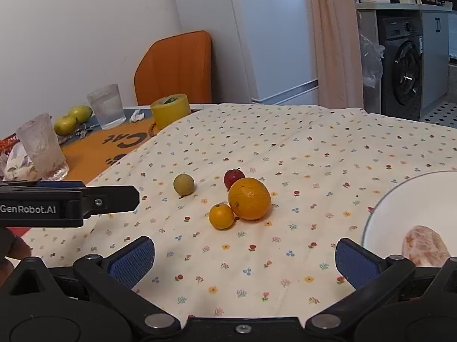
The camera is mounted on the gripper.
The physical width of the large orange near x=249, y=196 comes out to 4.3 centimetres.
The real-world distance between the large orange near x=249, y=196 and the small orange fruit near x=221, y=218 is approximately 3.6 centimetres.
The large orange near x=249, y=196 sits 26.9 centimetres from the camera.
